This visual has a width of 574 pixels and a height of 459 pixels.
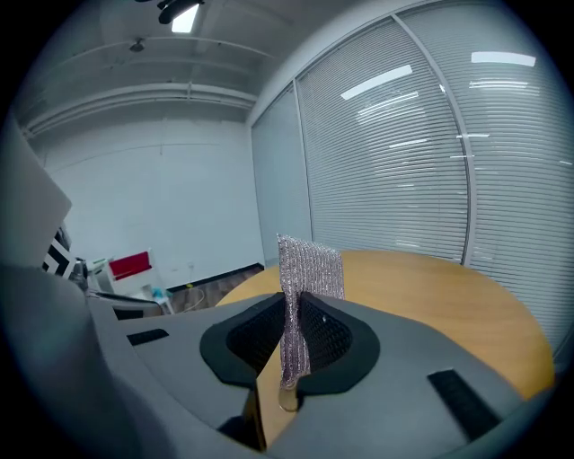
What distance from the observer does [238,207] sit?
2.028m

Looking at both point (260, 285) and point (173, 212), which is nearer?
point (260, 285)

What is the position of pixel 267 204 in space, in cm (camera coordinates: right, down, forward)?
(-26.7, -33.9, 180.1)

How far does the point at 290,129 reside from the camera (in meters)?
1.186

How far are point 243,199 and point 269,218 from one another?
1.920ft

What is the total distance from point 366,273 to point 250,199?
1966mm

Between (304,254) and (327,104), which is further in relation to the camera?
(327,104)

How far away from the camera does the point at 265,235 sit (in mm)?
2009

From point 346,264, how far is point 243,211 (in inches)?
71.51

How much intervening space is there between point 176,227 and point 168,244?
267mm

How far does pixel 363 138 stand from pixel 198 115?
2.448 meters

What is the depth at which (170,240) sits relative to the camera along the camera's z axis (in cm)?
156.5

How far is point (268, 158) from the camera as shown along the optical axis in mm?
1606

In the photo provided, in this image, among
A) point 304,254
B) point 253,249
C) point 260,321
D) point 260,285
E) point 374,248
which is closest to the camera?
point 260,321

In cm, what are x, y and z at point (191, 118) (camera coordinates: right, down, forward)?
(-152.1, -174.2, 152.5)

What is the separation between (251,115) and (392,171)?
7.520ft

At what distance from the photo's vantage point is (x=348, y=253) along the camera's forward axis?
0.722 metres

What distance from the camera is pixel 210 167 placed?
1781mm

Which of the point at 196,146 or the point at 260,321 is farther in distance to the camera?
the point at 196,146

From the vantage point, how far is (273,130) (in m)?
1.423

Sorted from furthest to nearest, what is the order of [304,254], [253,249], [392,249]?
[253,249], [392,249], [304,254]

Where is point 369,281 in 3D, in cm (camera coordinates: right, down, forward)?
(29.7, 19.0, 42.5)

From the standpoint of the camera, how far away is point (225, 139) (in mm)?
1838
